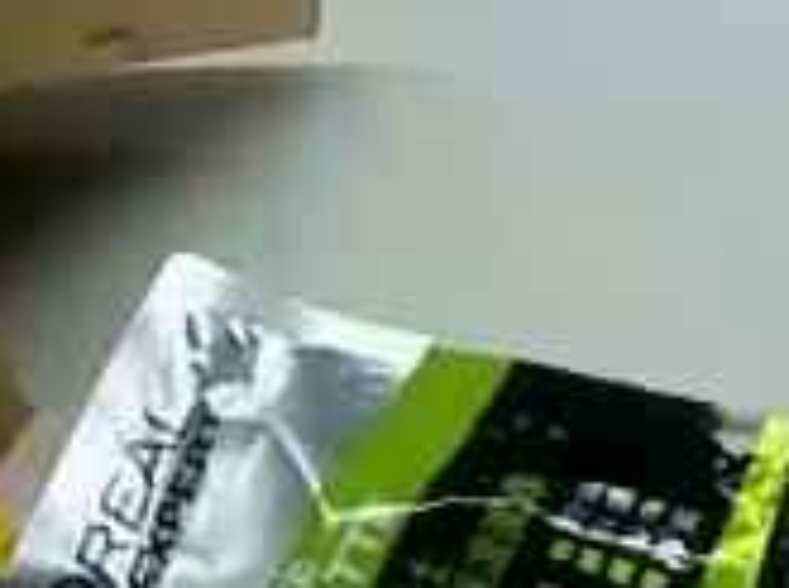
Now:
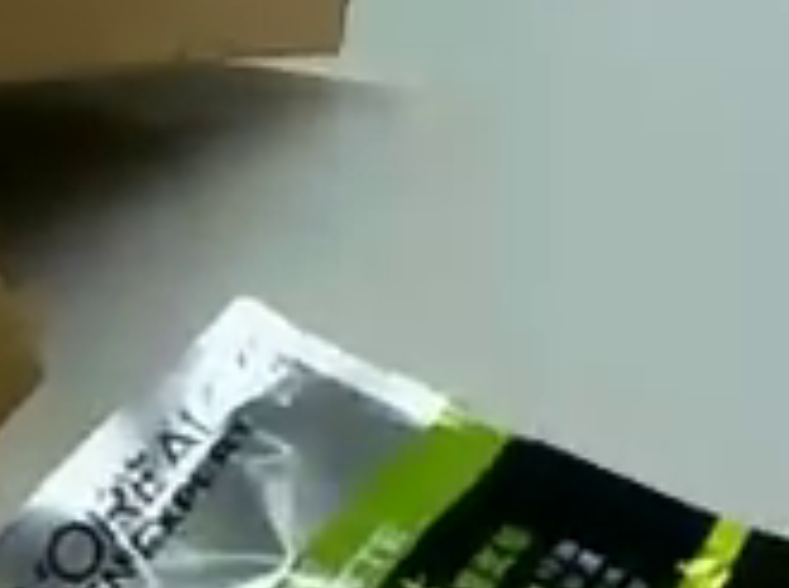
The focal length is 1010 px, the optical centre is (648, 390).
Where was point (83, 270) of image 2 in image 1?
[66, 293]
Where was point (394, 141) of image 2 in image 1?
[380, 110]
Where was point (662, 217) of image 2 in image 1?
[673, 153]
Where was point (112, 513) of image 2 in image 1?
[102, 555]
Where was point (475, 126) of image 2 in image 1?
[464, 89]
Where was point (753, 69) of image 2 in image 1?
out of view
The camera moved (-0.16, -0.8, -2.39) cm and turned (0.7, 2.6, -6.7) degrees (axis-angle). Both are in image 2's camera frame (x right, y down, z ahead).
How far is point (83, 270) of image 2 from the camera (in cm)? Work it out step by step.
In image 1: (66, 293)
Lens distortion: too large to triangulate
Estimated depth ≈ 26.3 cm
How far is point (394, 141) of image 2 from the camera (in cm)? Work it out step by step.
In image 1: (380, 110)
Lens distortion: too large to triangulate
Estimated depth ≈ 29.3 cm
